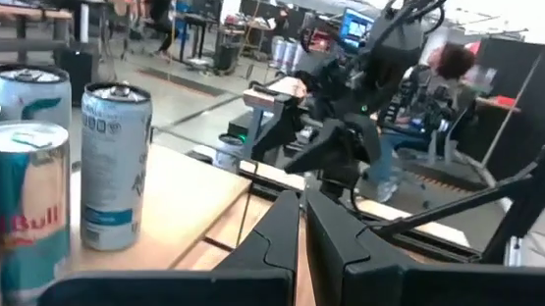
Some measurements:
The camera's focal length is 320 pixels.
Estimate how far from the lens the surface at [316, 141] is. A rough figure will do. 0.36 metres
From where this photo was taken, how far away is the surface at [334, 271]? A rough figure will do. 0.07 metres
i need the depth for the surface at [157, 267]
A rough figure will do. 0.31 metres
